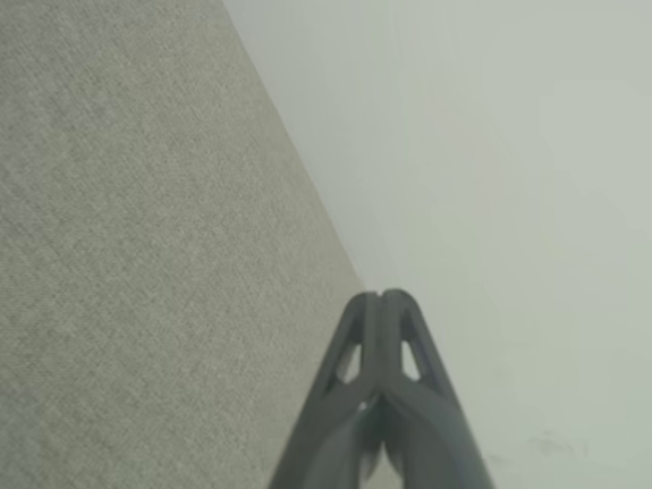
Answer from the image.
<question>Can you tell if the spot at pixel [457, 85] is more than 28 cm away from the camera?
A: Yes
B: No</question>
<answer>A</answer>
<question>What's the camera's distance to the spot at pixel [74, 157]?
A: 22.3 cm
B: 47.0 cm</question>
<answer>A</answer>
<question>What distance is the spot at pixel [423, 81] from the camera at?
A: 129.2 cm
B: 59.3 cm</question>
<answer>B</answer>
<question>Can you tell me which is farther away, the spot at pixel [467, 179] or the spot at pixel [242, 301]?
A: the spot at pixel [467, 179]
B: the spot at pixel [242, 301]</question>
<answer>A</answer>
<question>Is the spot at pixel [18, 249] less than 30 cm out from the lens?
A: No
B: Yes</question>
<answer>B</answer>
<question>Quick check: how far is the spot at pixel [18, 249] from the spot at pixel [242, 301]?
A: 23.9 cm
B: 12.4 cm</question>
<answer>B</answer>
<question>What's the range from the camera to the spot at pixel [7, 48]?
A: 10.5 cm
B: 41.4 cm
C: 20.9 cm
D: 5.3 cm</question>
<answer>C</answer>
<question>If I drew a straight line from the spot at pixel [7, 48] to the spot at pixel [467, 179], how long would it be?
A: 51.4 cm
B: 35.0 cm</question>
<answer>A</answer>
